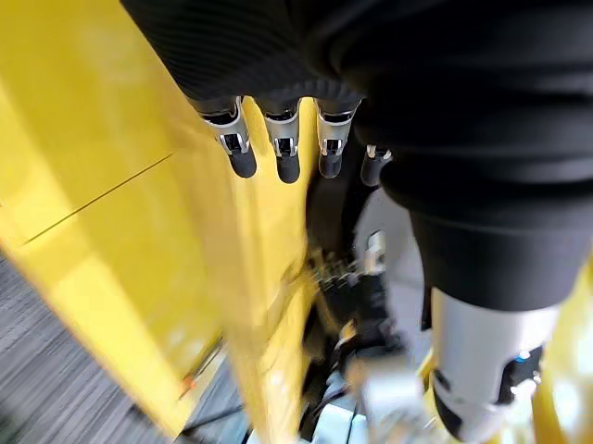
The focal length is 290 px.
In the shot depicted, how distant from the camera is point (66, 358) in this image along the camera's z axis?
58.7 cm

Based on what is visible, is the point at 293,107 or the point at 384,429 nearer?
the point at 293,107

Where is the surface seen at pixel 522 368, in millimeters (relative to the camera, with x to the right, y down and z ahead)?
(48, 29, 64)

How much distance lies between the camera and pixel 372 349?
10.39 inches

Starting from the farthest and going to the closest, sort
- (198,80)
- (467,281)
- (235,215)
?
(235,215), (198,80), (467,281)

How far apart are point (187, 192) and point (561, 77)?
175 mm

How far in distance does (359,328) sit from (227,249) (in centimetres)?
14.7

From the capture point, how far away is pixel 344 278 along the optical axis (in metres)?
0.289

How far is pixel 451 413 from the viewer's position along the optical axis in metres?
0.078

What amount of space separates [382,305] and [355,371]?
0.208ft

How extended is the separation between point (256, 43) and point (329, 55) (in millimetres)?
19

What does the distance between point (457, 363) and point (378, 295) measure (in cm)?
21.1

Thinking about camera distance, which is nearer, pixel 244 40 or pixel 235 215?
pixel 244 40

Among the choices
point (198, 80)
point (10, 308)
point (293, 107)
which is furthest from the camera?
point (10, 308)

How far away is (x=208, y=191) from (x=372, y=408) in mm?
209

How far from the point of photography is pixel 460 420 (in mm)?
77

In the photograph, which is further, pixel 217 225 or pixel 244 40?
pixel 217 225

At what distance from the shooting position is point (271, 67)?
0.071 m

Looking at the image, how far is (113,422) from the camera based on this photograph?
0.748 m

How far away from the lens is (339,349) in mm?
279

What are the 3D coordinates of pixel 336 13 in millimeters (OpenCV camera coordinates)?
(5, -36, 46)

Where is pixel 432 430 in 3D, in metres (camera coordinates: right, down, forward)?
(0.102, 0.151, 0.229)

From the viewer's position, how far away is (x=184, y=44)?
0.069m
